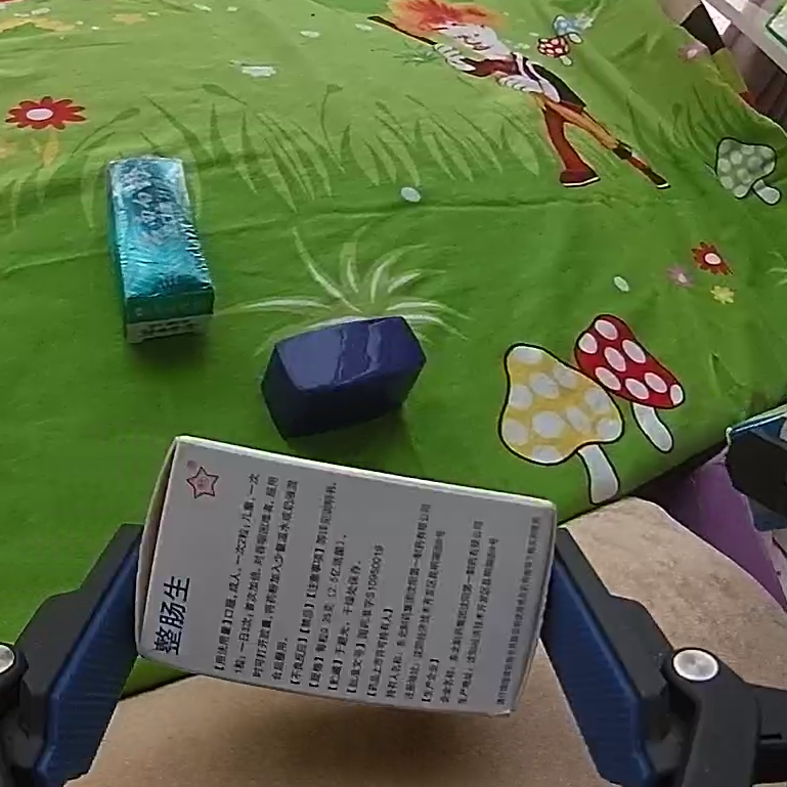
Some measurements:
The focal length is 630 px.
Query: If this image were projected onto a see-through screen, is the teal box located at column 159, row 244 on the left or right for viewers behind the screen?
A. left B. right
Result: B. right
Query: Which way, right or left, should the robot turn its wrist to bring the teal box located at column 159, row 244 to the middle of the picture?
A. left B. right
Result: A. left
